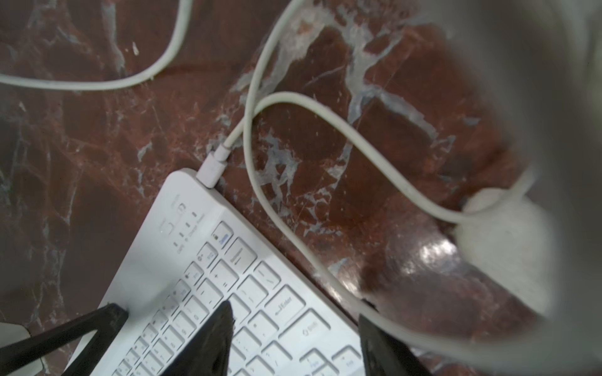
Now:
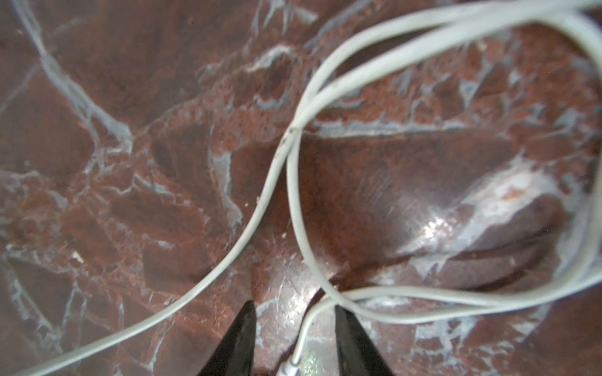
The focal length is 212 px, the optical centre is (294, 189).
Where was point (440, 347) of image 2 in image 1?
[273, 195]
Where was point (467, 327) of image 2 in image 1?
[291, 171]
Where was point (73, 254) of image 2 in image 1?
[19, 104]
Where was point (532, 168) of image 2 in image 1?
[314, 2]
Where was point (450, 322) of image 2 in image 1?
[277, 166]
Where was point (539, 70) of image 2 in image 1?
out of view
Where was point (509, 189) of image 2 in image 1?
[301, 23]
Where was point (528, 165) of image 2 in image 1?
[311, 0]
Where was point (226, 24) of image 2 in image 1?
out of view
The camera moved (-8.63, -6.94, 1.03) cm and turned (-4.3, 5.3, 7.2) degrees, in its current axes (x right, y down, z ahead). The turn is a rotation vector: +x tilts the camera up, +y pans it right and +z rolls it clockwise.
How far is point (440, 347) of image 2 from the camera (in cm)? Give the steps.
In image 1: (273, 195)
Lens distortion: small, but non-square pixels can throw off triangulation
Depth by eye ≈ 9.5 cm
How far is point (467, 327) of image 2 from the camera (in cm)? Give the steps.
In image 1: (291, 171)
Lens distortion: small, but non-square pixels can throw off triangulation
Depth by eye ≈ 9.0 cm
